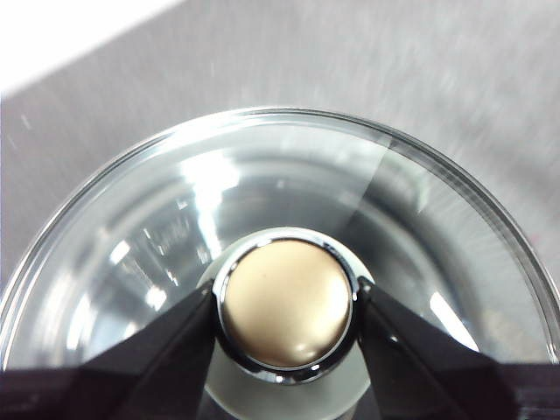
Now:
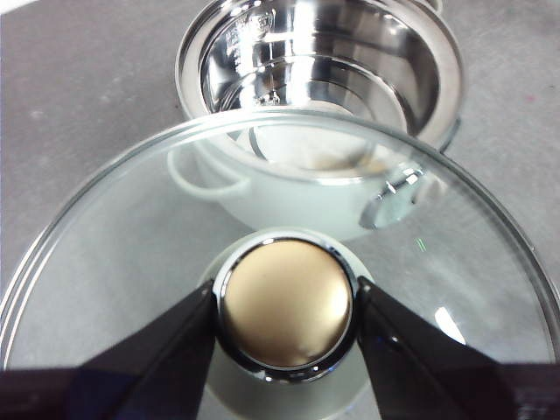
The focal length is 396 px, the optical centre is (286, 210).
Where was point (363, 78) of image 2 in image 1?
hidden
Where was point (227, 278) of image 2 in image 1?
moved
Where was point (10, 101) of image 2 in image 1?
out of view
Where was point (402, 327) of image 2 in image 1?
on the gripper
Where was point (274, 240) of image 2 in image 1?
moved
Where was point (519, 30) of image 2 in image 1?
[501, 142]
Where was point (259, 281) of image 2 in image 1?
moved
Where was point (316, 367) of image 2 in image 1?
moved
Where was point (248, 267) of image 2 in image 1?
moved
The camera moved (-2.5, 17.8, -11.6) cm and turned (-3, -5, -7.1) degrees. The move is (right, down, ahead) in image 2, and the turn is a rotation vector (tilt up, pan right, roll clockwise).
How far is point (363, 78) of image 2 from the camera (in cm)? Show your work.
Match in image 1: hidden, so can't triangulate
Depth ≈ 43.5 cm
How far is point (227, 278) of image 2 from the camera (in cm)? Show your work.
Match in image 1: it moved, so can't triangulate
Depth ≈ 11.2 cm
